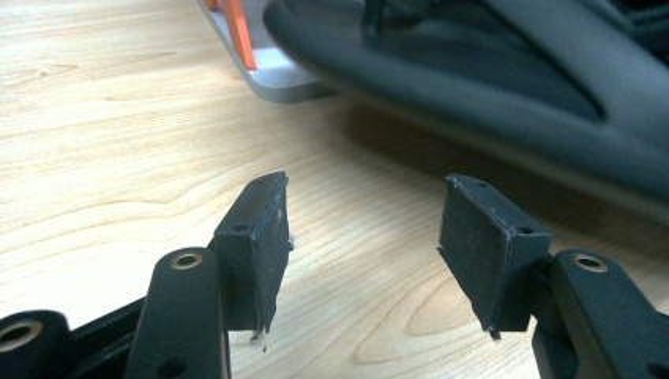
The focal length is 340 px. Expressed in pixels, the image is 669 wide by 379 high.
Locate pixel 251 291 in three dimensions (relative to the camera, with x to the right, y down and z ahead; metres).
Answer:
(-0.018, 0.022, 0.075)

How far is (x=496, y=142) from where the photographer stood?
0.14 meters

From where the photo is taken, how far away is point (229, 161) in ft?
0.70

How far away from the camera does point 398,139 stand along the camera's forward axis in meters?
0.24

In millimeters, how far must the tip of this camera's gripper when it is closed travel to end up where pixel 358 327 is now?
69

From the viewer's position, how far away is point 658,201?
122 millimetres

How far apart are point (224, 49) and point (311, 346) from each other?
262 millimetres

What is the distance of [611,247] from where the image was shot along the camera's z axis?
200 mm

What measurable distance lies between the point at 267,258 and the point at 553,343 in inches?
2.43

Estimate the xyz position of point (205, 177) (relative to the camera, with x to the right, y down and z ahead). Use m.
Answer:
(-0.077, -0.007, 0.204)

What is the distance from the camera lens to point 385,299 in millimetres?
165

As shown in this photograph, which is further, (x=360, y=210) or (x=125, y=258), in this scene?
(x=360, y=210)

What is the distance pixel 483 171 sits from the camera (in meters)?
0.23

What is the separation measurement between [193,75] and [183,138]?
77 millimetres

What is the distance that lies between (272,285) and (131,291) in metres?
0.11

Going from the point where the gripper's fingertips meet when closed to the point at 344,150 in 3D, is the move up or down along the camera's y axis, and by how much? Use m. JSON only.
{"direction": "up", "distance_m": 0.034}

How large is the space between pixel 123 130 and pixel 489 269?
0.764 feet

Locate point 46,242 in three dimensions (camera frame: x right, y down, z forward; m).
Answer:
(-0.141, 0.026, 0.166)

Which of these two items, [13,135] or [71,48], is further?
[71,48]

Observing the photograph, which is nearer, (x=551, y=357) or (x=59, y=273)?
(x=551, y=357)

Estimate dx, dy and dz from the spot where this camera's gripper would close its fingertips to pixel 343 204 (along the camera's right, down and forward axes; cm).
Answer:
(-0.5, 0.1, 8.7)

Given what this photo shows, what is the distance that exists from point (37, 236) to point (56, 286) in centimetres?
3.4

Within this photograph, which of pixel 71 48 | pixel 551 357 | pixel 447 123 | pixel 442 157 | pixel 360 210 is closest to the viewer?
pixel 551 357

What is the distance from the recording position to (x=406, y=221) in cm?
19.8

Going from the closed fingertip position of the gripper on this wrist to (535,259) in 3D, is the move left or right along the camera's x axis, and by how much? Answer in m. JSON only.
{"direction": "right", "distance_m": 0.033}

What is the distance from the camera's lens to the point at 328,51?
0.16 m

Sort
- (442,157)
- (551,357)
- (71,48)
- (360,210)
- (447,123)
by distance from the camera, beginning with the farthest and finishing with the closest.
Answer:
(71,48) > (442,157) > (360,210) > (447,123) > (551,357)
